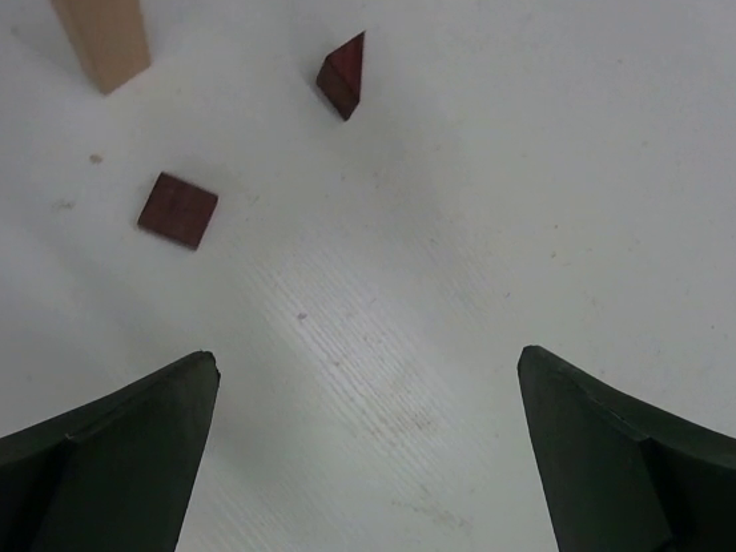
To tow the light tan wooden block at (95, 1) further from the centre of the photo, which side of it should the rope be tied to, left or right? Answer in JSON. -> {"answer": "left"}
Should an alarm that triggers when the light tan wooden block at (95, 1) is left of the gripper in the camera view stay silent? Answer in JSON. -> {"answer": "no"}
